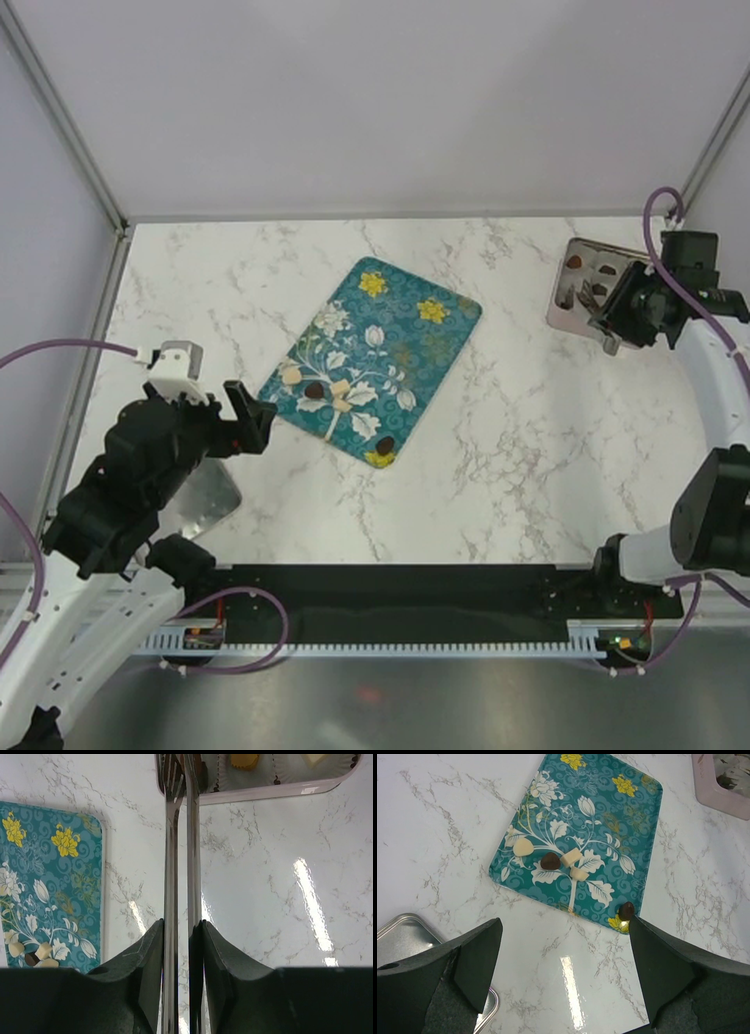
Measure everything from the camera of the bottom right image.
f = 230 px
Where does the silver tin at column 405, row 935 sit laterally compared with the fingertips? Answer in metres. left 0.215 m
How far left or right of the fingertips is the dark heart at column 549, row 860? Answer in metres. left 0.025 m
